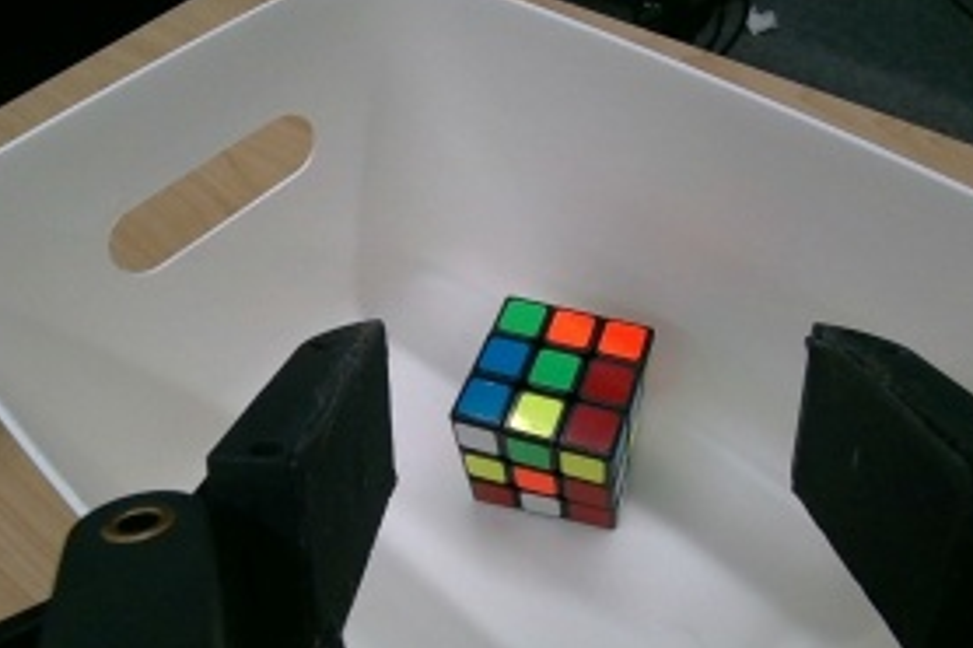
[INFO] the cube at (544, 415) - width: 5.8cm
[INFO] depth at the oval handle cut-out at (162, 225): 39.9cm
